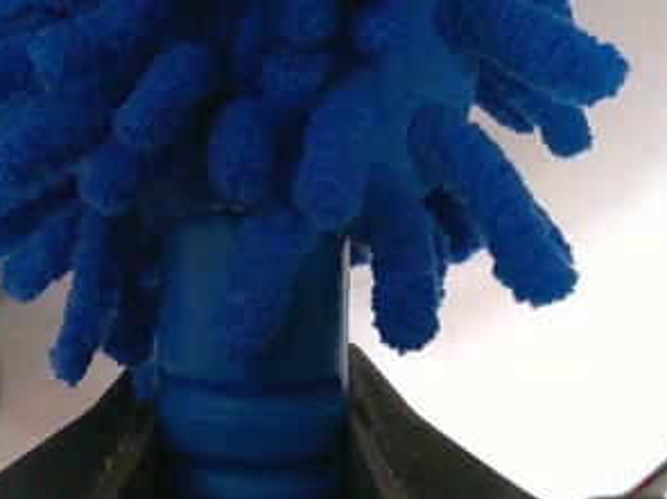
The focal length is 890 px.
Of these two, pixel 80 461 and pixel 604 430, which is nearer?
pixel 80 461

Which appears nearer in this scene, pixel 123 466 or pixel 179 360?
pixel 123 466

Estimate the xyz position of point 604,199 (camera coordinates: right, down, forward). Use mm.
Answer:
(74, -14, 250)

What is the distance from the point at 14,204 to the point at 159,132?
0.028m

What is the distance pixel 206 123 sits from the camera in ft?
0.341

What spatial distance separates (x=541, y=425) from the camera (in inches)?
10.04

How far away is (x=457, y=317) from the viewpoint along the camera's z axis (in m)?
0.257

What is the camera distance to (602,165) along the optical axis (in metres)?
0.250

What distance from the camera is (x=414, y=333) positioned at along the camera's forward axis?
0.103 m

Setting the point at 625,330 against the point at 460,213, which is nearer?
the point at 460,213

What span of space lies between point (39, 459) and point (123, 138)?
3.6cm

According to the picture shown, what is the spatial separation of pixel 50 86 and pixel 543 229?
0.060 meters

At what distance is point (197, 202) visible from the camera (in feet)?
0.353

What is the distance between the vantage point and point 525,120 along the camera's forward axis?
0.126m

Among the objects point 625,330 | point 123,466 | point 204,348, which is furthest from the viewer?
point 625,330

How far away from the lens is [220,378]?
110 millimetres

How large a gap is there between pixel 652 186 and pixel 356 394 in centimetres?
15.9

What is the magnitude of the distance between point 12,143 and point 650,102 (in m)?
0.193

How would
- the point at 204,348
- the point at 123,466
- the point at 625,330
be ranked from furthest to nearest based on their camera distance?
the point at 625,330
the point at 204,348
the point at 123,466

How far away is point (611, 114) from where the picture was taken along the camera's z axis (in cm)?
24.9

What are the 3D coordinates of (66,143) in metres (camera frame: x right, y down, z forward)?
(-0.032, -0.013, 0.103)

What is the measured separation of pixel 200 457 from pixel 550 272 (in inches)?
1.87

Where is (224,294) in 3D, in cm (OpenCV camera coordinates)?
(-1.3, 0.5, 10.7)
